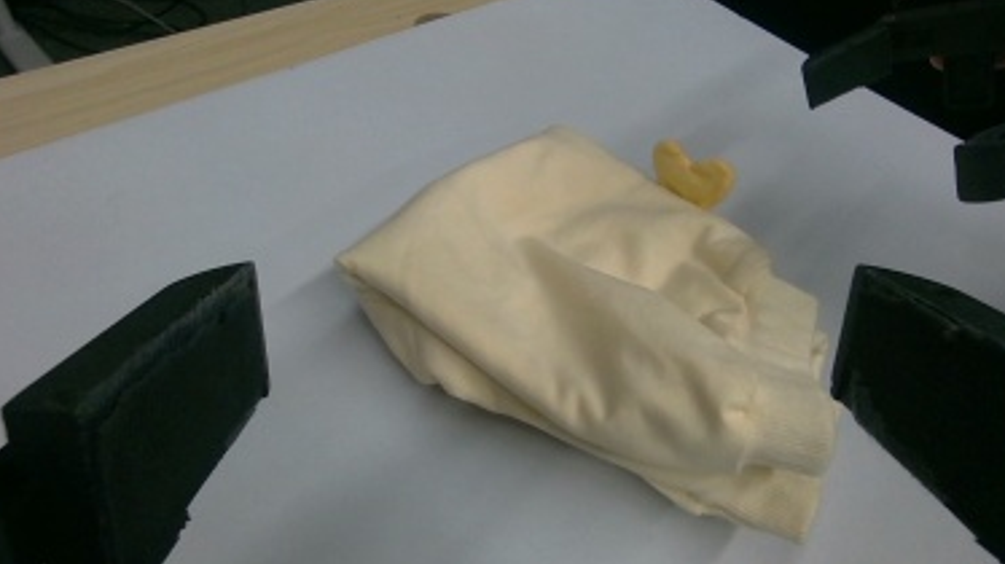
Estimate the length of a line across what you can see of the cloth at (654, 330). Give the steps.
Physical size ≈ 18.4 cm
Edge pixels: (402, 210), (836, 418)
Size in the image = √((836 − 402)² + (418 − 210)²) = 481 px
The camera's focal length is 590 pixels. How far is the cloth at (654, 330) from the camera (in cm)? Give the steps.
Depth = focal length × physical size / size in the image = 590 × 18.4 / 481 = 22.6 cm
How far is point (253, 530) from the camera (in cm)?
20.7
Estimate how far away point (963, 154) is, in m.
0.185
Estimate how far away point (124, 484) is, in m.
0.059
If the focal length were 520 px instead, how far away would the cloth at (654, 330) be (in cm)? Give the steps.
Depth = focal length × physical size / size in the image = 520 × 18.4 / 481 = 19.9 cm
